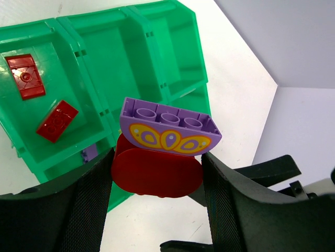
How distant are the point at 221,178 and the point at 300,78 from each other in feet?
2.807

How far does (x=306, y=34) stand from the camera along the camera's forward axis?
54.4 centimetres

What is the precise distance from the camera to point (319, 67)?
665 mm

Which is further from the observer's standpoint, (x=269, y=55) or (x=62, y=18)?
(x=269, y=55)

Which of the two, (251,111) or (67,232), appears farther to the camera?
(251,111)

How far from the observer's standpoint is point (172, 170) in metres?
0.138

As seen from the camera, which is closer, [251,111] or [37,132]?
[37,132]

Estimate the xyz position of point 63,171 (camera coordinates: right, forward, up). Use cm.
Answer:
(-18.6, 36.6, -7.9)

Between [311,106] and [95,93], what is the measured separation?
0.834 meters

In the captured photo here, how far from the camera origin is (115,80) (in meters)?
0.395

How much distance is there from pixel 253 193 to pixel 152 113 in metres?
0.074

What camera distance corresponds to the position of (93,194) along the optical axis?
10.3 cm

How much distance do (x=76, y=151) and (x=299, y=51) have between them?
0.682 m

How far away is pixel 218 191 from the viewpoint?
97 millimetres

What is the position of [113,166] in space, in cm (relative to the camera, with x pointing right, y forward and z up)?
(-3.4, 12.9, -2.5)

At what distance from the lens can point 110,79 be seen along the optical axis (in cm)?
38.8

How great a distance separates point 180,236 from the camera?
63.6 centimetres
